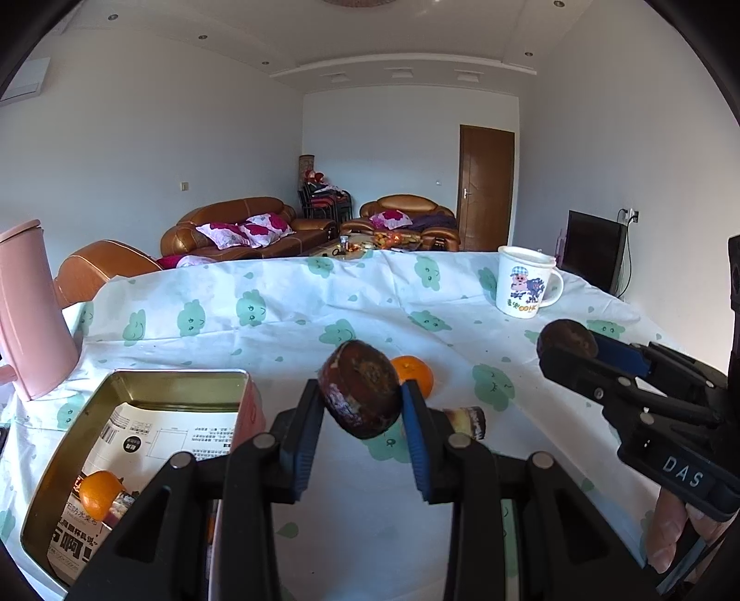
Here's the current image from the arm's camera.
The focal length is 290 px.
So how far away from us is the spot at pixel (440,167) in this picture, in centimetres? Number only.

379.2

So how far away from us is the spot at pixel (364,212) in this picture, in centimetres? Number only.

399.7

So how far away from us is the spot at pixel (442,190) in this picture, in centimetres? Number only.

392.8

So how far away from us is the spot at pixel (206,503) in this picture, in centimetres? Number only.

6.0

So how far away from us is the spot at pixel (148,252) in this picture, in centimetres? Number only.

201.4

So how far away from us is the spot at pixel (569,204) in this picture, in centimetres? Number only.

211.4

